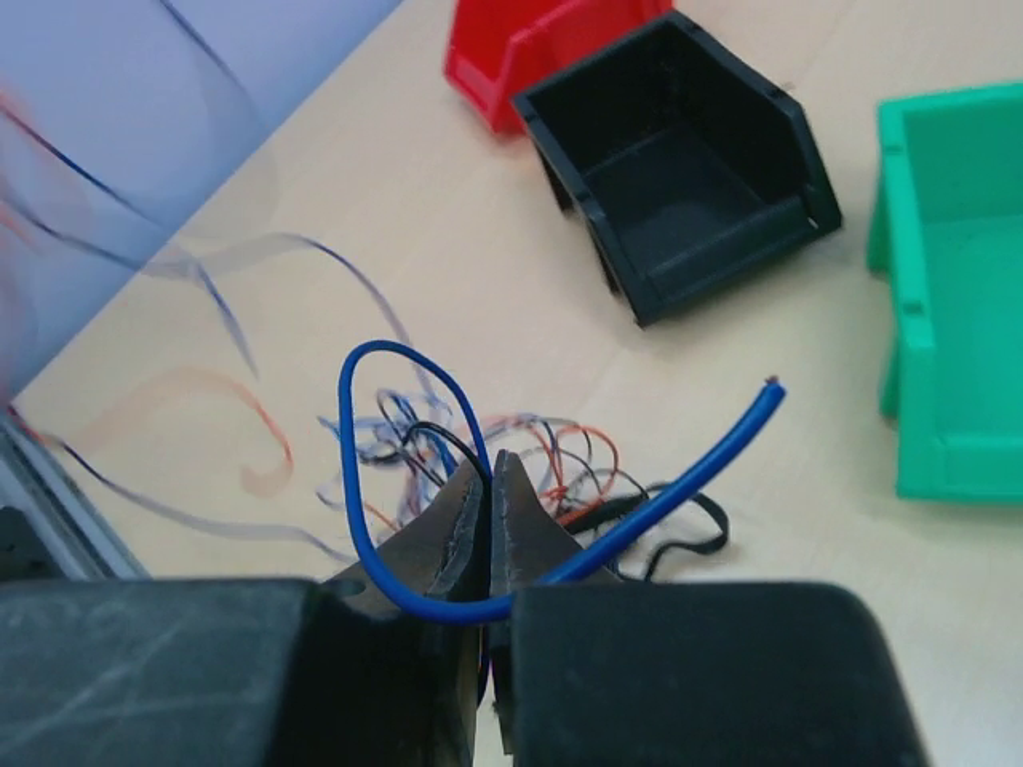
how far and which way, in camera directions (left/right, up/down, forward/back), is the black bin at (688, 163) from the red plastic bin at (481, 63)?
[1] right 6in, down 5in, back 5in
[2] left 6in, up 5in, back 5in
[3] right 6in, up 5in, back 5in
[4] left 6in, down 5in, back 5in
1
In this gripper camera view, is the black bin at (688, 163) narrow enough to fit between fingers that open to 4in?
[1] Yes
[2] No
2
